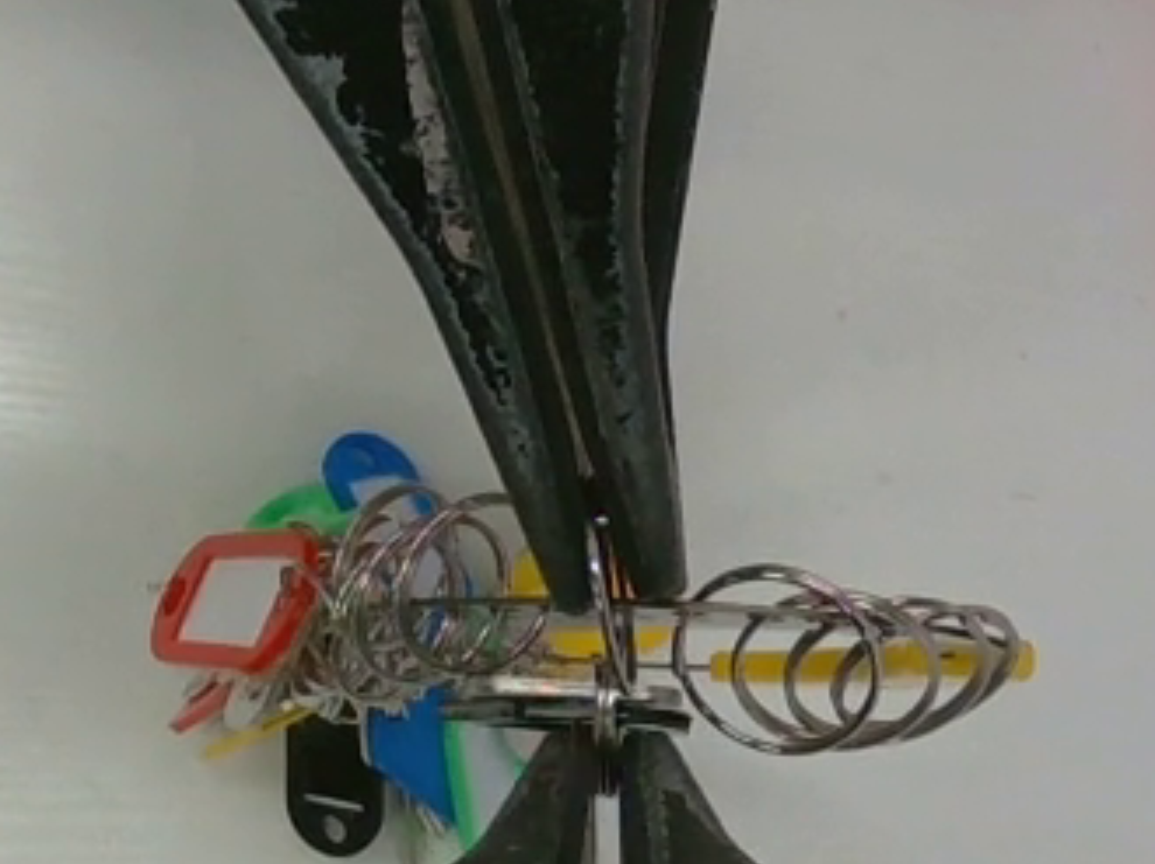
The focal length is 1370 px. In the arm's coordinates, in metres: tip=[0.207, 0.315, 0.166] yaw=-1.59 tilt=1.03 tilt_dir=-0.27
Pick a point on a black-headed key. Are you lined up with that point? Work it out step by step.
Black-headed key: at (334, 806)
Going straight down, the gripper lands at: (354, 745)
Offset right in the image ≈ -0.002 m
Offset up in the image ≈ -0.012 m
Image right, in the arm's axes = (cos(yaw), sin(yaw)) = (cos(-1.59), sin(-1.59)) = (-0.019, -1.000)
Image up, in the arm's axes = (-sin(yaw), cos(yaw)) = (1.000, -0.019)
Move = offset right × image right + offset up × image up = -0.002 × (-0.019, -1.000) + (-0.012) × (1.000, -0.019) = (-0.012, 0.002) m
Goal = tip + move = (0.207, 0.315) + (-0.012, 0.002) = (0.195, 0.317) m
Length of the move = √((-0.012)² + 0.002²) = 0.012 m
Lined up (within 0.02 m)? 0.012 < 0.02, so yes
